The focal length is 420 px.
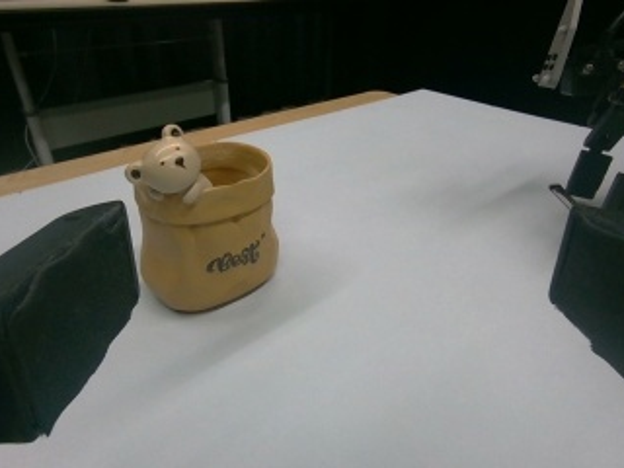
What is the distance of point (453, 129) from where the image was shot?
1.801 feet

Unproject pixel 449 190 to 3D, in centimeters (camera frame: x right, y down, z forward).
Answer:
(12.9, -4.1, 39.7)

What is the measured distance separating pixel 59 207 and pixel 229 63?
220.9 centimetres

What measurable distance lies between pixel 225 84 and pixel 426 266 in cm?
179.2

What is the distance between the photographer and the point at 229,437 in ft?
0.606

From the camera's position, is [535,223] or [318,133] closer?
[535,223]

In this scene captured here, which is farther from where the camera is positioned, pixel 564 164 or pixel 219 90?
pixel 219 90

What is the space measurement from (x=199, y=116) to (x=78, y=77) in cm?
51.1

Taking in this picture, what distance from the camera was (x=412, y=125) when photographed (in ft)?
1.843

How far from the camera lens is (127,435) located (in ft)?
0.606

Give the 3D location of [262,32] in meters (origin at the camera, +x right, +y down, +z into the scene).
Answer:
(-0.280, -1.137, 2.378)

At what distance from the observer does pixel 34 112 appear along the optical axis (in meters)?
1.450

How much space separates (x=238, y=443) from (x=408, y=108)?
0.558 m

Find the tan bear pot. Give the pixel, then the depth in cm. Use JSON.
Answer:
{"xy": [205, 227], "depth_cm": 22.4}

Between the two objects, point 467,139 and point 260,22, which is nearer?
point 467,139

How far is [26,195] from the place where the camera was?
0.374 metres

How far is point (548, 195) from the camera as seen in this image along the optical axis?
390 millimetres

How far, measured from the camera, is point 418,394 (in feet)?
0.671
